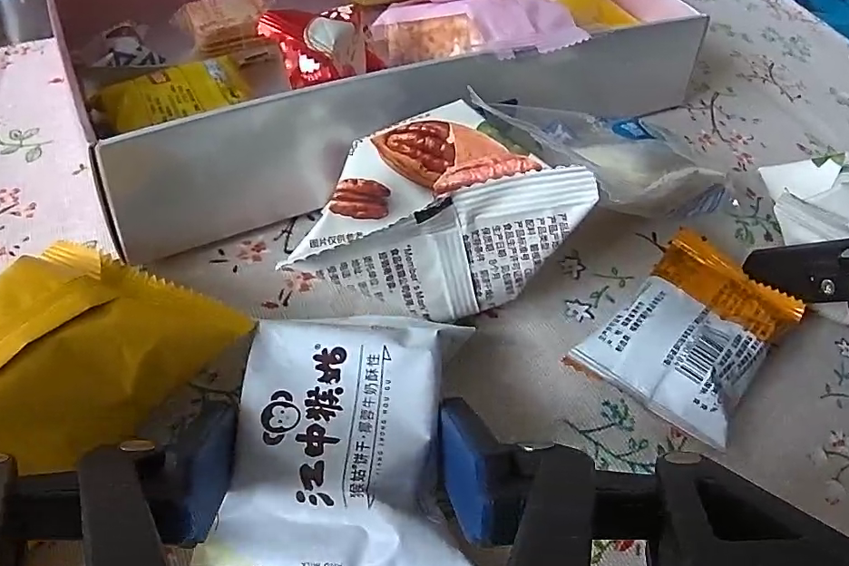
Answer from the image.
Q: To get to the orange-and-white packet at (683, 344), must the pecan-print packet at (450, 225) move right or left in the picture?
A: right
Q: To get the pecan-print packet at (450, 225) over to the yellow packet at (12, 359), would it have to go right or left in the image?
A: left
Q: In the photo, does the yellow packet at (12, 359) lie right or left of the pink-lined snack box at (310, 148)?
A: left
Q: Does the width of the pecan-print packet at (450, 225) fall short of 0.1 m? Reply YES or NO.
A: YES
